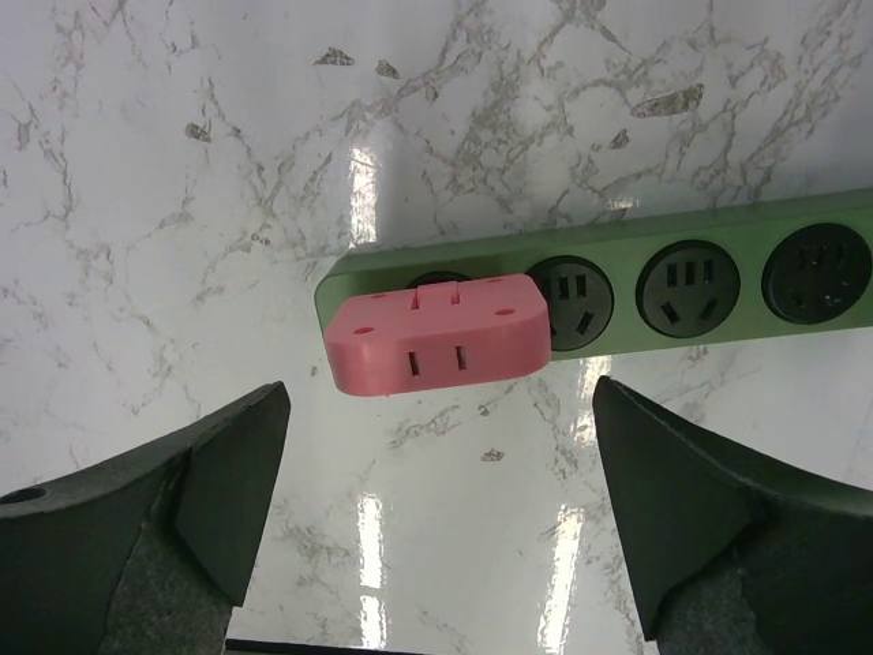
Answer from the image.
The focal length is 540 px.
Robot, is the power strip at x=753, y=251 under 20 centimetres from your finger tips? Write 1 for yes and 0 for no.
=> 1
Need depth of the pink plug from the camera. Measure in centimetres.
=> The pink plug lies at roughly 14.2 centimetres from the camera.
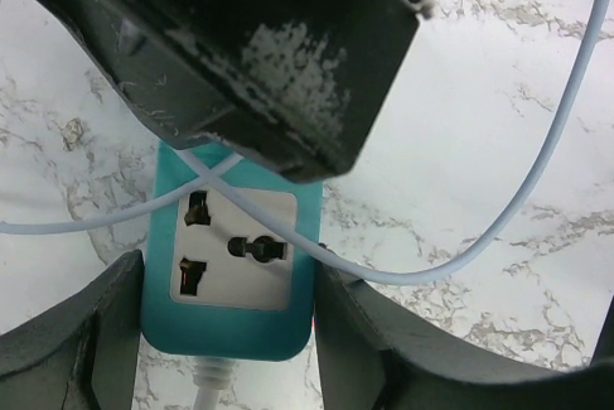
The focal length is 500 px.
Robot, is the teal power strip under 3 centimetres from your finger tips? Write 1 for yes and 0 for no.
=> 1
